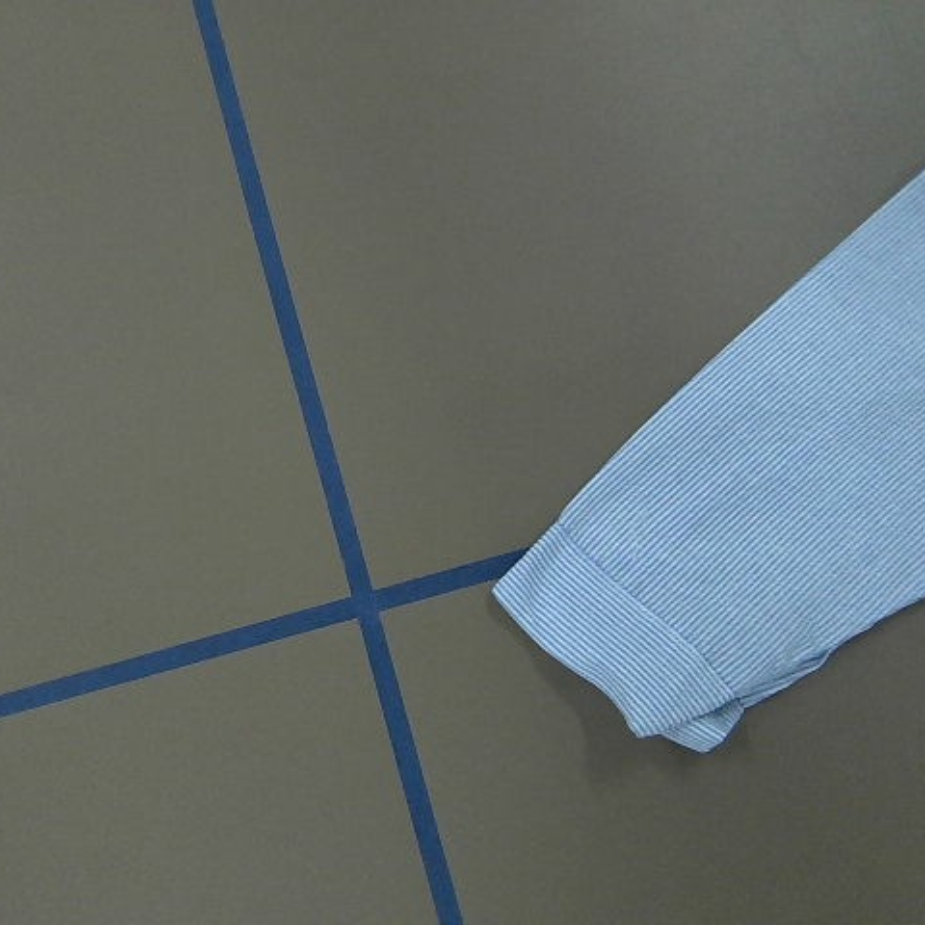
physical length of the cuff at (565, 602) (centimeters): 9.6
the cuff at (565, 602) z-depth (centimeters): 39.8
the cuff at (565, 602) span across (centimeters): 4.1
